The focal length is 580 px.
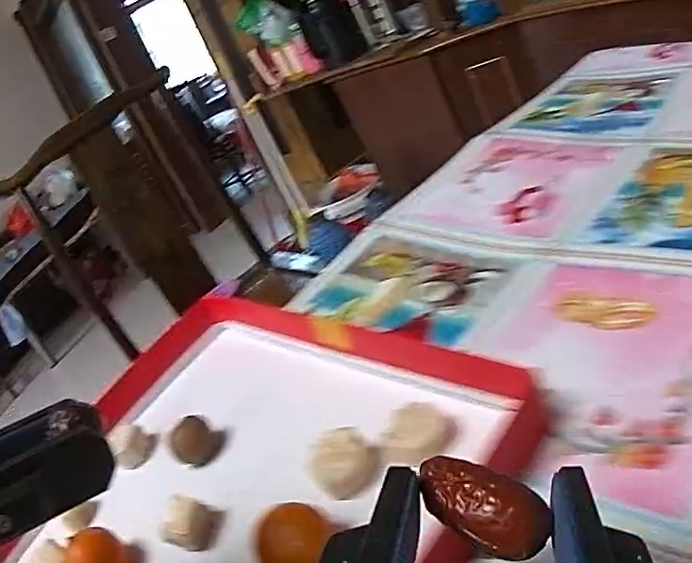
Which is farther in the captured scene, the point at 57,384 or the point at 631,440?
the point at 57,384

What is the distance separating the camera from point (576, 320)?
9.68 inches

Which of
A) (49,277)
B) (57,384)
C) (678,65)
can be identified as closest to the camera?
(678,65)

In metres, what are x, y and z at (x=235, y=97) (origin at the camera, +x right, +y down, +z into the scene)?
(-0.429, -0.672, 2.037)

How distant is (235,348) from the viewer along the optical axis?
0.353 m

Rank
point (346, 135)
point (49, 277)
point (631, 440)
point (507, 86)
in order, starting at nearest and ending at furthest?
point (631, 440) → point (507, 86) → point (346, 135) → point (49, 277)

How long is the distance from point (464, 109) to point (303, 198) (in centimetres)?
88.4

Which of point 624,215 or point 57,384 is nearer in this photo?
point 624,215

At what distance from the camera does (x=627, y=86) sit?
45.3 cm

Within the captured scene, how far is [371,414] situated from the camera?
0.249 metres

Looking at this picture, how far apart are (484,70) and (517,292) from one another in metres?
1.218

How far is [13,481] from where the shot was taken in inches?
5.42

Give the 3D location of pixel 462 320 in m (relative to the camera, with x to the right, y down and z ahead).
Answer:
(0.059, 0.020, 0.290)

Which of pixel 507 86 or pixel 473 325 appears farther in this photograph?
pixel 507 86

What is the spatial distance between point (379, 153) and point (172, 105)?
29.09 inches

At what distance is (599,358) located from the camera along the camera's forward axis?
0.720ft

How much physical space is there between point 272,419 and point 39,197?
363.9 cm

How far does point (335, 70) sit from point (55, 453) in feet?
5.228

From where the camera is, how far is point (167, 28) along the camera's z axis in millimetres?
4610

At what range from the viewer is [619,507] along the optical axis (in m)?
0.161

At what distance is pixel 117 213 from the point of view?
1.091m

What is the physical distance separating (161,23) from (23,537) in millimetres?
5137

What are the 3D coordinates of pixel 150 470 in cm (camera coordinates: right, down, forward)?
(-11.0, 9.7, 29.0)
